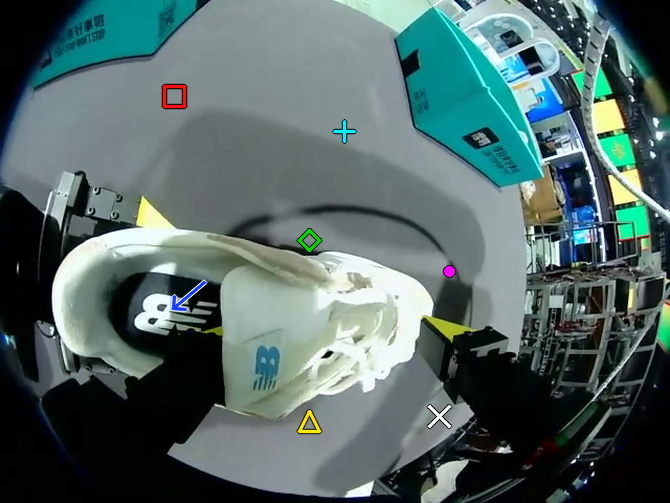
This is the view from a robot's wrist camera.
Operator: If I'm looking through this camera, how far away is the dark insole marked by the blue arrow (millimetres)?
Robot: 109 millimeters
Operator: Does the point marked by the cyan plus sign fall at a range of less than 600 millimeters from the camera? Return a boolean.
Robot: true
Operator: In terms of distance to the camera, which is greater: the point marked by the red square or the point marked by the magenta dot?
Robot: the point marked by the magenta dot
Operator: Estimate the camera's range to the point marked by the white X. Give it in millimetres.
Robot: 281 millimeters
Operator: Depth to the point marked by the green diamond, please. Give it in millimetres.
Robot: 206 millimeters
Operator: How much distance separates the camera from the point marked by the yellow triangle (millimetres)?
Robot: 180 millimeters
